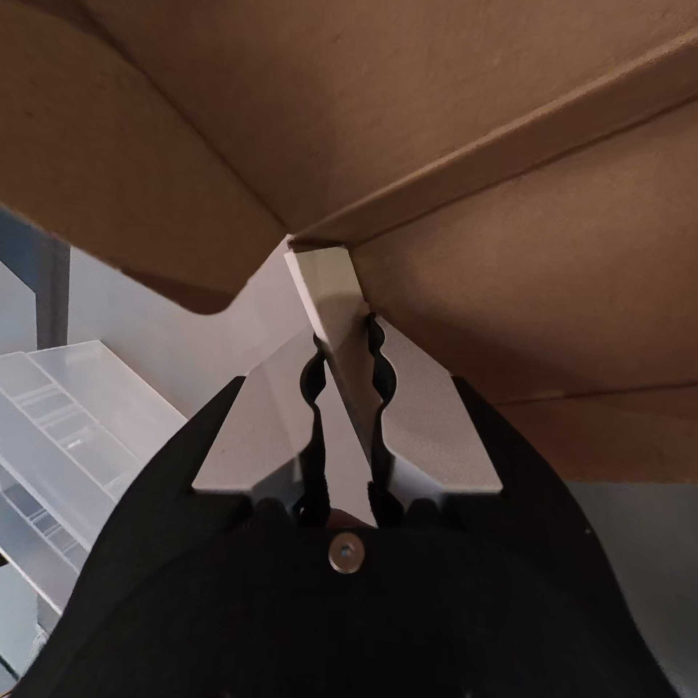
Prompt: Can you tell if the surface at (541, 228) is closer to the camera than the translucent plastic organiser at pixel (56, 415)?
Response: yes

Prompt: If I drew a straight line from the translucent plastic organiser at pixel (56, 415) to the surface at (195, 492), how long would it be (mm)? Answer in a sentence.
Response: The distance from the translucent plastic organiser at pixel (56, 415) to the surface at (195, 492) is 228 millimetres.

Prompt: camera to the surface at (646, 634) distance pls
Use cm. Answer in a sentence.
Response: The camera is separated from the surface at (646, 634) by 16.1 centimetres.

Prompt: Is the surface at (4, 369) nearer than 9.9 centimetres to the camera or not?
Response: no

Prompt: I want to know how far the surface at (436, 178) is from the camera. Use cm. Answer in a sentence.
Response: The distance from the camera to the surface at (436, 178) is 8.6 centimetres.

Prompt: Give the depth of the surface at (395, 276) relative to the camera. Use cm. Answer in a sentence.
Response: The surface at (395, 276) has a depth from the camera of 14.1 centimetres.

